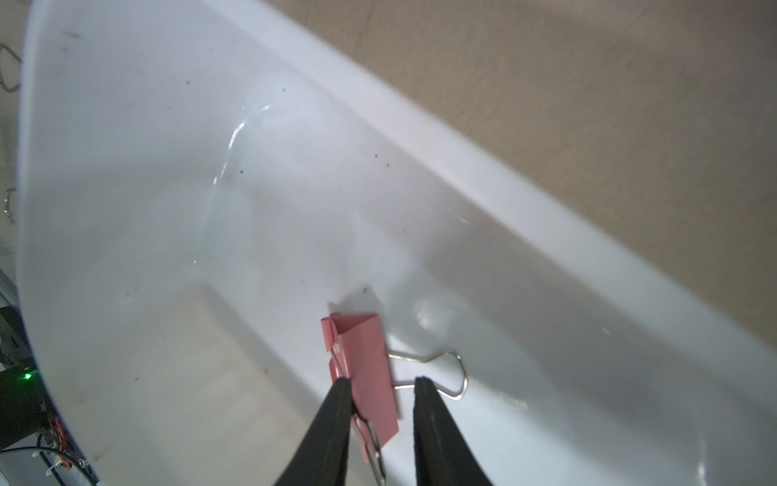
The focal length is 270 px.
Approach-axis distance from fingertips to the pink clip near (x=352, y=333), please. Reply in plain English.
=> About 2.3 cm.
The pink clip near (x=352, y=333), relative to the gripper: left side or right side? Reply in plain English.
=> Easy: left.
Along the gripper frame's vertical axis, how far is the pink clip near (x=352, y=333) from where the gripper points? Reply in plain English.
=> That's 0.5 cm up, gripper frame.
